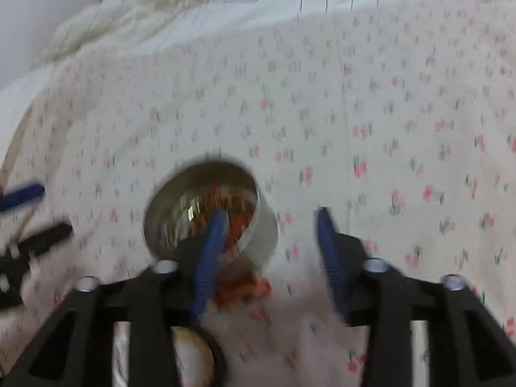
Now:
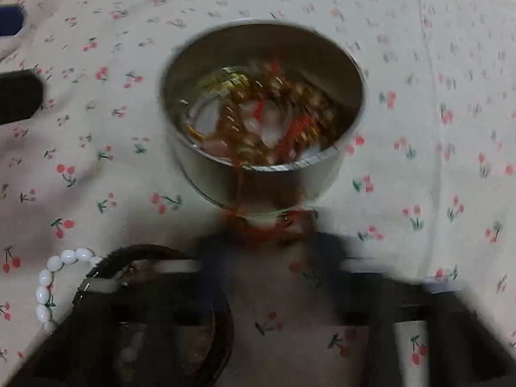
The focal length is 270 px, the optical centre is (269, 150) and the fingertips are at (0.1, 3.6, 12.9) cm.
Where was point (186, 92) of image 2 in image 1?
[165, 224]
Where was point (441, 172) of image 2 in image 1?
[351, 227]
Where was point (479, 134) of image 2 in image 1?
[396, 170]
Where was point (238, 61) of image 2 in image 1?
[192, 190]
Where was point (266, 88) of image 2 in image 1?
[212, 205]
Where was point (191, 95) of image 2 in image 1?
[170, 224]
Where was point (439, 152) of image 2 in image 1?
[350, 209]
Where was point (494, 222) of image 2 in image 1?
[414, 247]
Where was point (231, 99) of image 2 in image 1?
[193, 221]
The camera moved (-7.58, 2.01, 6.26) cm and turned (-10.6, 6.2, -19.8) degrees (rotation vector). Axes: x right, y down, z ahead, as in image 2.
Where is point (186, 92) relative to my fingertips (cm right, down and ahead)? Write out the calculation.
In image 1: (165, 224)
Lens distortion: too large to triangulate
Depth ≈ 14.5 cm
Right of the camera ≈ -4.7 cm
Down from the camera ≈ -3.3 cm
From the fingertips = (right, down, depth) − fingertips = (-4.7, -3.3, 14.5) − (0.1, 3.6, 12.9) = (-4.8, -6.9, 1.6) cm
Between the fingers? no
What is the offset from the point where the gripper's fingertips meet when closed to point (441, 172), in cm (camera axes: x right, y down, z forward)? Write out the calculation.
In image 1: (351, 227)
Lens distortion: too large to triangulate
Depth ≈ 13.5 cm
Right of the camera ≈ 10.0 cm
Down from the camera ≈ 1.3 cm
From the fingertips = (right, down, depth) − fingertips = (10.0, 1.3, 13.5) − (0.1, 3.6, 12.9) = (9.9, -2.3, 0.6) cm
Between the fingers? no
